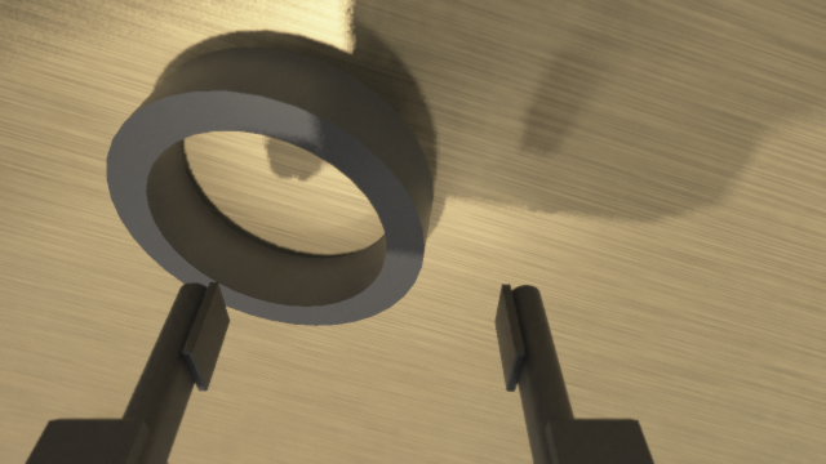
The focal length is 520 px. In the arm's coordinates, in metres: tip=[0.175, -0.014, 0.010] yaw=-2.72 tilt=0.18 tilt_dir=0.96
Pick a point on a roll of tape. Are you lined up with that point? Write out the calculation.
Roll of tape: at (302, 119)
Going straight down, the gripper lands at: (390, 193)
Error right in the image ~ -0.018 m
Error up in the image ~ 0.043 m
Image right, in the arm's axes = (cos(yaw), sin(yaw)) = (cos(-2.72), sin(-2.72)) = (-0.912, -0.409)
Image up, in the arm's axes = (-sin(yaw), cos(yaw)) = (0.409, -0.912)
Move = error right * image right + error up * image up = -0.018 * (-0.912, -0.409) + 0.043 * (0.409, -0.912) = (0.034, -0.032) m
New position = tip + move = (0.175, -0.014) + (0.034, -0.032) = (0.209, -0.046) m
Length of the move = sqrt(0.034**2 + (-0.032)**2) = 0.047 m
Lined up (within 0.02 m)? 0.047 >= 0.02, so no
